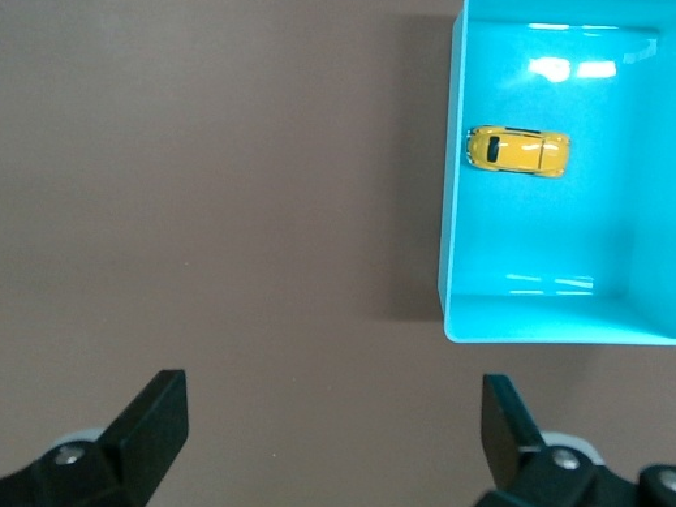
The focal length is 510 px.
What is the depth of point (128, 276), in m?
0.56
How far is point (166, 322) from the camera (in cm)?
56.9
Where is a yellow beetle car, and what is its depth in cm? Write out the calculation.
Position in the image: (496, 147)
Edge pixels: (516, 171), (520, 129)
Apparent span = √((520 − 516)² + (171 − 129)²) = 42 px
Physical span ≈ 4.3 cm
Depth = focal length × physical span / apparent span = 510 × 4.3 / 42 = 52.2 cm
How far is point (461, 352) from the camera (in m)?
0.58
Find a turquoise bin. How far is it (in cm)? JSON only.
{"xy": [590, 254], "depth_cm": 56.8}
